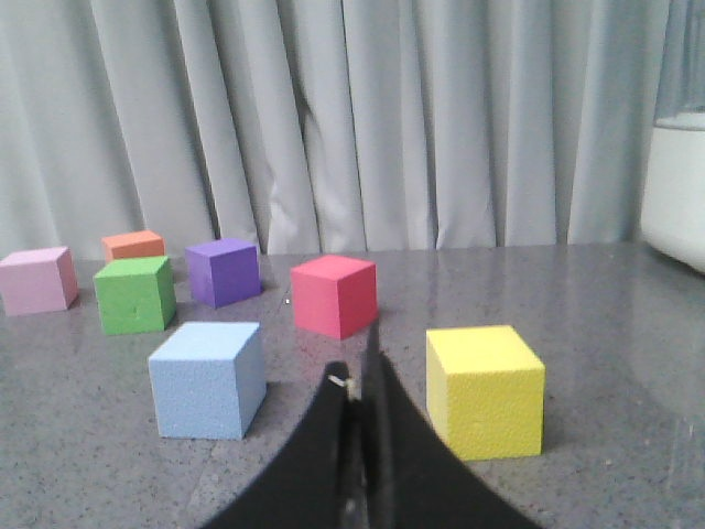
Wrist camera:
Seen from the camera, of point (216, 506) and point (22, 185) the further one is point (22, 185).
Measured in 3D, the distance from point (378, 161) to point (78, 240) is 0.47 m.
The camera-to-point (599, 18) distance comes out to 0.69 m.
